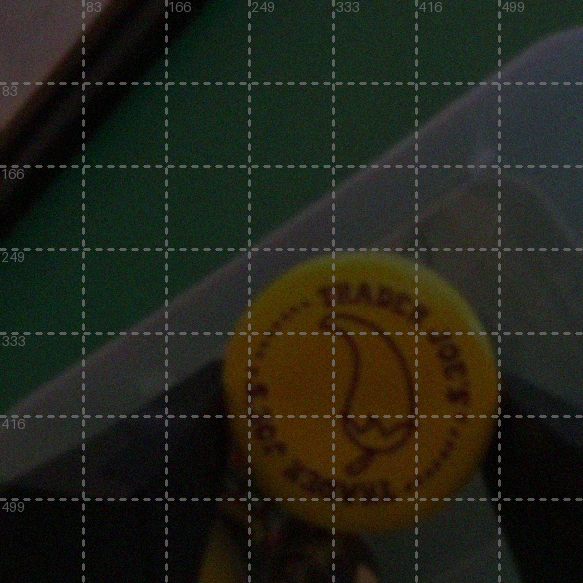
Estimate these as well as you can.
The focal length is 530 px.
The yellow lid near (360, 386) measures 0.05 m across.
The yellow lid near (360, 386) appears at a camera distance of 0.09 m.
